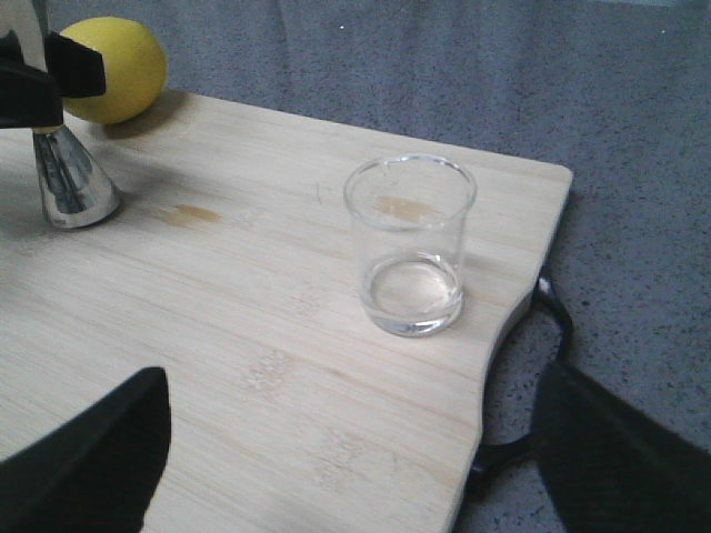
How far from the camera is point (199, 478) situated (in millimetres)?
184

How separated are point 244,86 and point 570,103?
254 mm

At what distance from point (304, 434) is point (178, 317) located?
0.084 meters

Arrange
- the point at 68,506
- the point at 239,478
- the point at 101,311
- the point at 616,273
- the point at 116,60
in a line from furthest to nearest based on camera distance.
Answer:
1. the point at 116,60
2. the point at 616,273
3. the point at 101,311
4. the point at 239,478
5. the point at 68,506

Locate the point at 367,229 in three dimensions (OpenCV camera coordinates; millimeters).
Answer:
(3, -9, 199)

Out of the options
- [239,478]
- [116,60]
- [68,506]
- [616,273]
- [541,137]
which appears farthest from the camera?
[541,137]

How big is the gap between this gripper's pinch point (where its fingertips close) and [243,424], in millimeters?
96

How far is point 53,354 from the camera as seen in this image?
230mm

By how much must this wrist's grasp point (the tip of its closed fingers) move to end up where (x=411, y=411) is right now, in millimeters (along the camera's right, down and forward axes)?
(18, 25, 81)

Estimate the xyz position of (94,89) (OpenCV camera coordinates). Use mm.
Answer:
(-132, -82, 273)

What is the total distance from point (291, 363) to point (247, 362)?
18 millimetres

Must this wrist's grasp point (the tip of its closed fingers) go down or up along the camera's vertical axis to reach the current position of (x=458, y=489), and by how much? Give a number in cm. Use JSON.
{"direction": "down", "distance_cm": 4.4}

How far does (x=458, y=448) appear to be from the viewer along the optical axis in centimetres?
18.7

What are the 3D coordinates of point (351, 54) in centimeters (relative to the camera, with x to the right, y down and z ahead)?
(-0.7, -17.7, 48.3)

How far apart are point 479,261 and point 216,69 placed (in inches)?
12.98

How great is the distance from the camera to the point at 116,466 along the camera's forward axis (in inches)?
3.46

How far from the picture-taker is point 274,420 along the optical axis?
19.9 cm

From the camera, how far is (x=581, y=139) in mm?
360

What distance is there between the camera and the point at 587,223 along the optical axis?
0.297 meters

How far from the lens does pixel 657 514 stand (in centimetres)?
7.3

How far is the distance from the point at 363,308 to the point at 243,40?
0.387 metres

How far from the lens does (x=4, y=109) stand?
0.232m

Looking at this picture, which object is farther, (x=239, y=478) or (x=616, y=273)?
(x=616, y=273)

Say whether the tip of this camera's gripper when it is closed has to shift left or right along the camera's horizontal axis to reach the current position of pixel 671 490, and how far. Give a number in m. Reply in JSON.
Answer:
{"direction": "right", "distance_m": 0.039}

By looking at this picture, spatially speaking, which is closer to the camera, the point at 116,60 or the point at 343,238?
the point at 343,238

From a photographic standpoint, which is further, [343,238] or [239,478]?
[343,238]

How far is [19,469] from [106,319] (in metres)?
0.180
